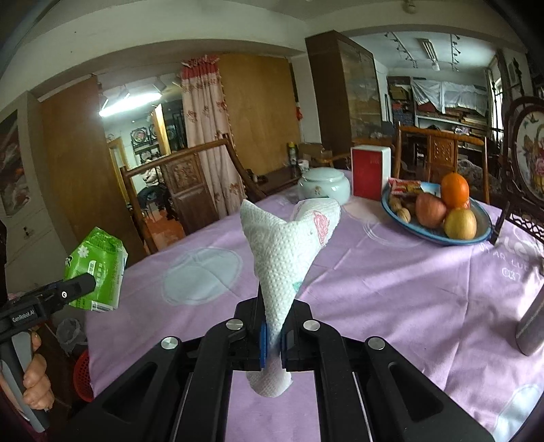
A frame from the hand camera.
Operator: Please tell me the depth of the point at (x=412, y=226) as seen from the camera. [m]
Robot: Around 0.353m
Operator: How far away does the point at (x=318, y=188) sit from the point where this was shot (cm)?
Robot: Around 47.9cm
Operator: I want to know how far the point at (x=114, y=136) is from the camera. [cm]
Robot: Around 300.4cm
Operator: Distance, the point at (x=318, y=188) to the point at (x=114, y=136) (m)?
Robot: Around 4.556m
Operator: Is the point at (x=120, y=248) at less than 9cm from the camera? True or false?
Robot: False
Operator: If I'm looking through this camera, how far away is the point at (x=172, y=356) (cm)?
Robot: Around 5.7cm
